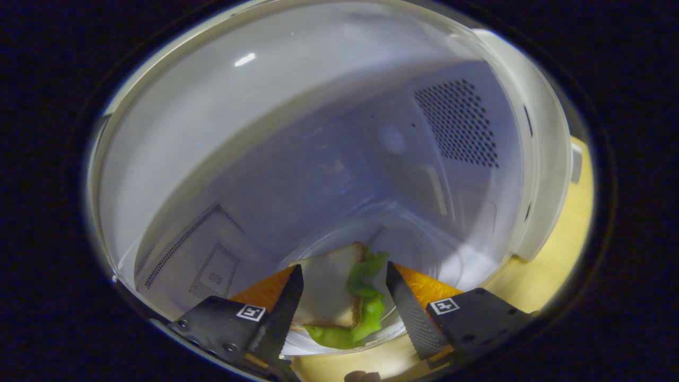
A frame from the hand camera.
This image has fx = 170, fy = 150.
If I'm looking through this camera, how far away is point (252,298)? Depth: 7.2 cm.
If I'm looking through this camera, how far away is point (416,242)? Depth: 16.5 cm.
If I'm looking through this camera, how far away is point (427,269)? Depth: 13.3 cm.
If I'm looking through this camera, how far away is point (441,270)? Depth: 12.4 cm.
